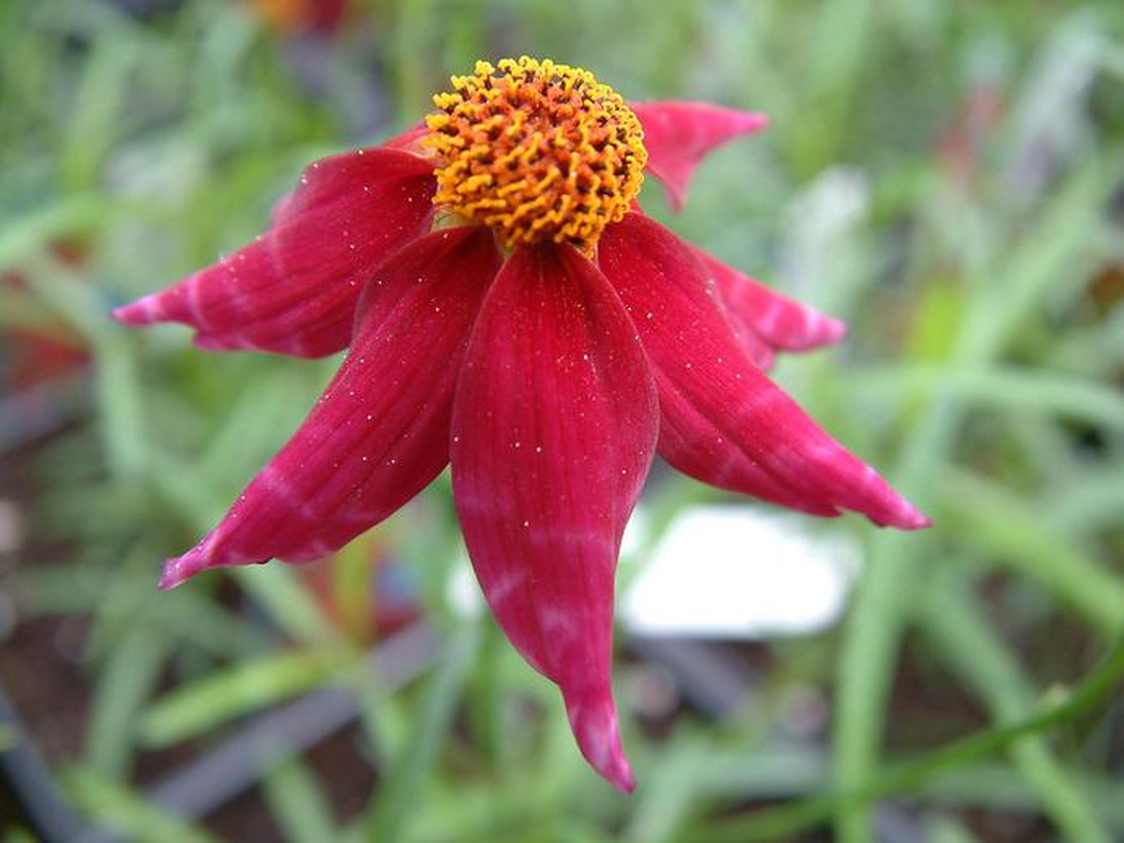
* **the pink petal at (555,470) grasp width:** 0.012m.
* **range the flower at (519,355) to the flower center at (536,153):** 0.013m.
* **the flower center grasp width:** 0.014m.
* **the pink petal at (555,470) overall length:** 0.032m.
